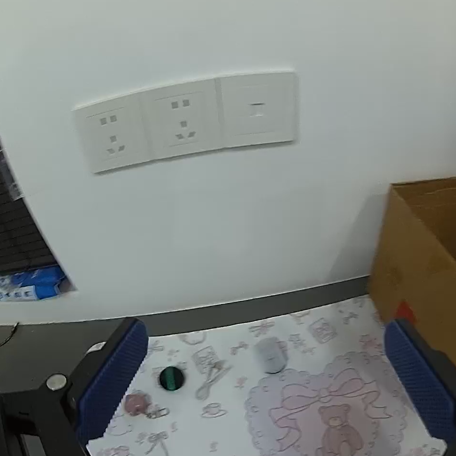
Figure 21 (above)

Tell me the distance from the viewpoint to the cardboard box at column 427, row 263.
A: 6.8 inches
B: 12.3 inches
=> B
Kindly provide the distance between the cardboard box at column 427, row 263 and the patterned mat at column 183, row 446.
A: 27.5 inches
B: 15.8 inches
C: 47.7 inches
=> B
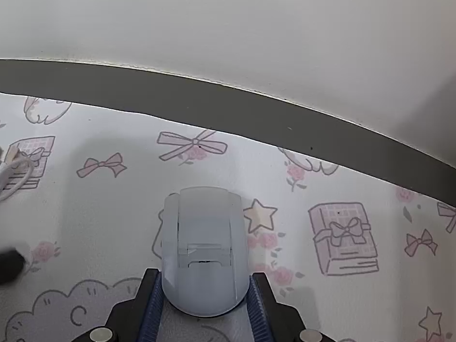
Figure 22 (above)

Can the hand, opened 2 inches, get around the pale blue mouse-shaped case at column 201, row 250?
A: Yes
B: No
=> A
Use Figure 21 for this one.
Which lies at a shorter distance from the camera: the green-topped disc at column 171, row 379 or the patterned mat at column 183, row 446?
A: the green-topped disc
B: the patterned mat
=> B
